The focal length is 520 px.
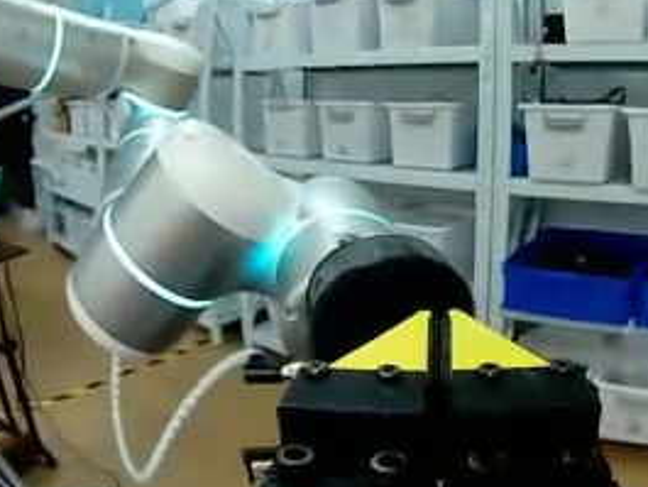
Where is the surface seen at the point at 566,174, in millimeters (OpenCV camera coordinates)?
(704, -186, 1383)

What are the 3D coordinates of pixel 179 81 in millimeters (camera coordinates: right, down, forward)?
(-199, -202, 646)

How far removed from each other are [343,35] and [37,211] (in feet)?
13.436

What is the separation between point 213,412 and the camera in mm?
2008

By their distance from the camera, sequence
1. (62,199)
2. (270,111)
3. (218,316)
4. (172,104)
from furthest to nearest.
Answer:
1. (62,199)
2. (218,316)
3. (270,111)
4. (172,104)

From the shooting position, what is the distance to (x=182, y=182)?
31.4cm

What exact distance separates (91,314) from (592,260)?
5.885 ft

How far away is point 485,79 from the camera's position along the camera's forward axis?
148.8 cm

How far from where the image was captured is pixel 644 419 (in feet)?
4.398

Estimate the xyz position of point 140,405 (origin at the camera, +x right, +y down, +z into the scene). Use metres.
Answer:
(-0.791, 0.700, 2.020)

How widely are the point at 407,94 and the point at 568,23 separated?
967 mm

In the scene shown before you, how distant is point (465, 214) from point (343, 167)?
49.8 cm

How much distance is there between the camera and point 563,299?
4.740ft

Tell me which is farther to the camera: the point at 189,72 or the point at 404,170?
the point at 404,170

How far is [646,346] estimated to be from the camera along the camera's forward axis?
159.6 cm

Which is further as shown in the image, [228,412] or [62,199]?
[62,199]

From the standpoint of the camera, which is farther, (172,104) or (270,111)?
(270,111)

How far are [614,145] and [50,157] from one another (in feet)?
13.518

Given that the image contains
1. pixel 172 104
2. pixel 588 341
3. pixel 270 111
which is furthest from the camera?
pixel 270 111

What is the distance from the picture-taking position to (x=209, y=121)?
7.674 ft

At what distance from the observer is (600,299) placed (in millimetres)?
1366

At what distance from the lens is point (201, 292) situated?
0.347 metres

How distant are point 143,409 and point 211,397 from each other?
0.305 m
